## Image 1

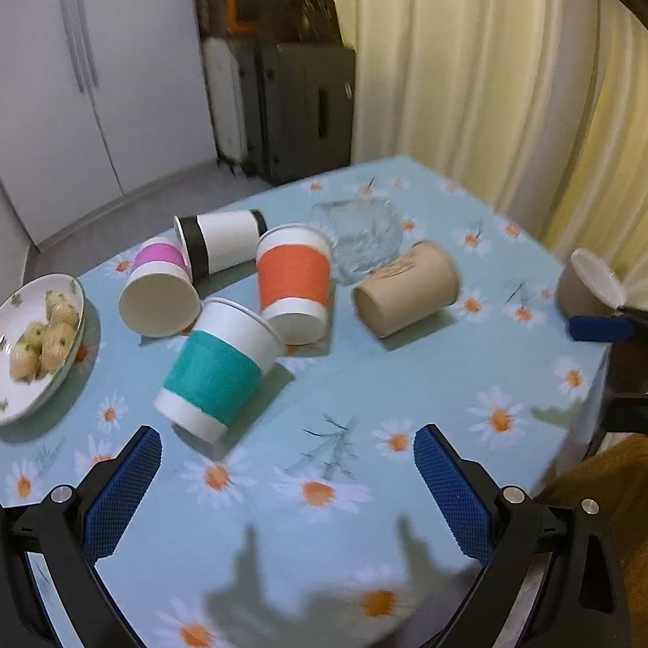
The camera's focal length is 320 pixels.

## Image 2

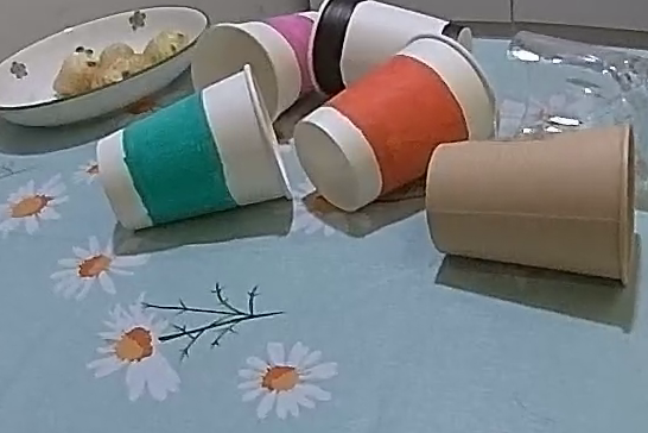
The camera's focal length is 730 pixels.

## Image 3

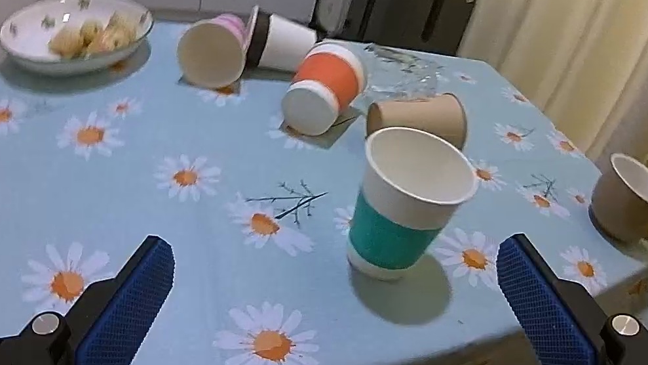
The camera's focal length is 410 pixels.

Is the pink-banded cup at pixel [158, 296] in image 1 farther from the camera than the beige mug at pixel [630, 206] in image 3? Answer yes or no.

No.

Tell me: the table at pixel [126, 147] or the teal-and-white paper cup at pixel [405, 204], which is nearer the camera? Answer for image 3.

teal-and-white paper cup

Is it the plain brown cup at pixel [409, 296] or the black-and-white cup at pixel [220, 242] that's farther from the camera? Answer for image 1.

black-and-white cup

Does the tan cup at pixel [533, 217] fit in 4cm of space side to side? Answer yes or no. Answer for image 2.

No.

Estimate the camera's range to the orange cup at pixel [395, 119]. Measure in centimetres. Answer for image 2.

35.4

